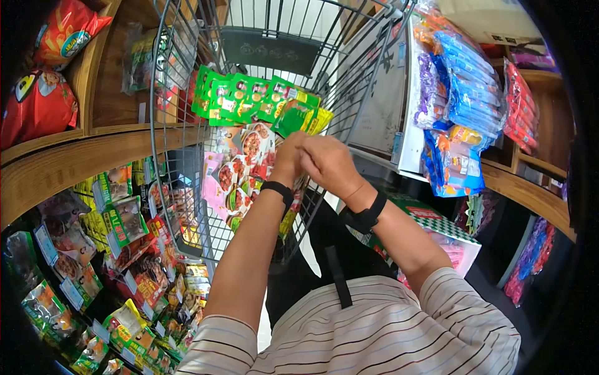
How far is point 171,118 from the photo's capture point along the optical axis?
55.4cm

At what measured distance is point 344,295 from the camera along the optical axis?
1.058 feet

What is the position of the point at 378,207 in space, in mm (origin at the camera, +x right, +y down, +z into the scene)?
(158, 38, 311)

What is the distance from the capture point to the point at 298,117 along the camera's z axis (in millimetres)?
554

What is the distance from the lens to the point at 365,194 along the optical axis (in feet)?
1.034

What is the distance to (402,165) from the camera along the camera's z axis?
431 millimetres

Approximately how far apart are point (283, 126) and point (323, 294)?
487 millimetres

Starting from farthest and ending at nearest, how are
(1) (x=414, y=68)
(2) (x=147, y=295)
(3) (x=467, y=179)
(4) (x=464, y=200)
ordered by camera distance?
1. (4) (x=464, y=200)
2. (2) (x=147, y=295)
3. (3) (x=467, y=179)
4. (1) (x=414, y=68)

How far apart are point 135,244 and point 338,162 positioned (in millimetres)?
793

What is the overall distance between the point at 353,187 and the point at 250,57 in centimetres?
44.8

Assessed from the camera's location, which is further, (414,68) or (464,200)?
(464,200)

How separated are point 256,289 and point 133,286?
517 mm

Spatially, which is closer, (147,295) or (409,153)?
(409,153)

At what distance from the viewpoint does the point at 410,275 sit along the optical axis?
0.883 feet

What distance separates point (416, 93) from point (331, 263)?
490 millimetres

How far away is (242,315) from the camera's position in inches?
8.39

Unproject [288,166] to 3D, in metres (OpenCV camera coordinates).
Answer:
(0.000, -0.043, 0.426)

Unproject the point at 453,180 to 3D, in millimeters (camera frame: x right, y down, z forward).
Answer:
(463, -16, 390)

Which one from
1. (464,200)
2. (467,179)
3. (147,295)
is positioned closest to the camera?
(467,179)

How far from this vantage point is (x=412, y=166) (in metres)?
0.458

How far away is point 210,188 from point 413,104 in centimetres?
68.5

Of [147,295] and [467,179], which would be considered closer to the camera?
[467,179]

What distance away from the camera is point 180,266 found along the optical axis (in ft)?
3.637
